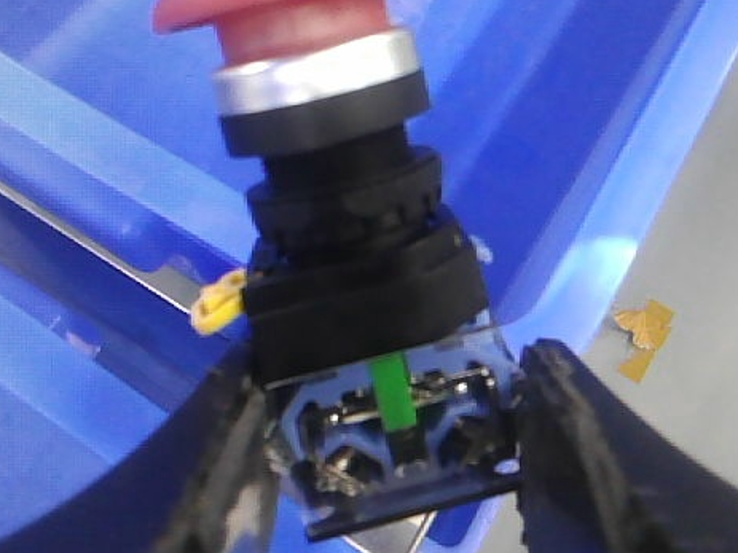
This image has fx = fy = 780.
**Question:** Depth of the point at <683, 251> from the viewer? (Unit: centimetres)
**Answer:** approximately 122.7 centimetres

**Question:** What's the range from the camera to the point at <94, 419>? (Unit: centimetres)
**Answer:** approximately 16.9 centimetres

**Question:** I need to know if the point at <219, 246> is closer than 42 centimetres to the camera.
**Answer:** yes

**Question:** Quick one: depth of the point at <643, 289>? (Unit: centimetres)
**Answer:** approximately 120.7 centimetres

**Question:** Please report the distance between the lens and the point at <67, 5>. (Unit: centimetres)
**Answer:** approximately 39.0 centimetres

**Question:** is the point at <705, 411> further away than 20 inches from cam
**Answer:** yes

